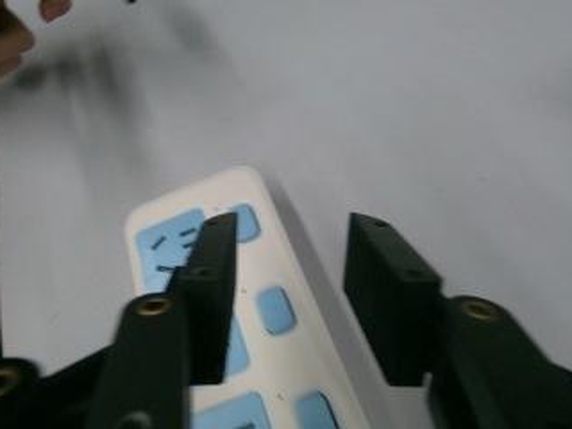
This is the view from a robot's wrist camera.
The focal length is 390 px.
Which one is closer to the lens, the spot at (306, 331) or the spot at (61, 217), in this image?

The spot at (306, 331).

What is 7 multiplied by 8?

It is 56.

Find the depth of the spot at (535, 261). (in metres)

Approx. 0.177 m.

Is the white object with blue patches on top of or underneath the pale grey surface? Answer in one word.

On

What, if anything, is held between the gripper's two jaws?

Nothing is held between the jaws.

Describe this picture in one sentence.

Two black gripper jaws reach over a pale grey surface where a white, rounded-corner object with light blue patches and small dark pieces lies, with some fingertips visible at the upper left.

